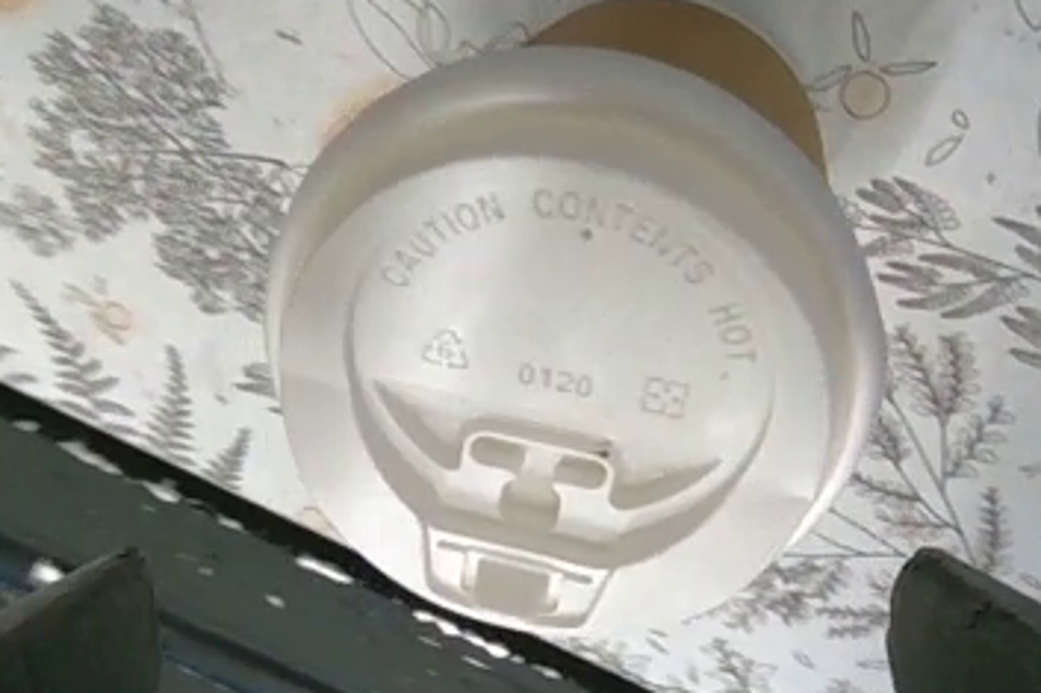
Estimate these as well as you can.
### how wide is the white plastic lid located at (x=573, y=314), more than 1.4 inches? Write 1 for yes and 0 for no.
1

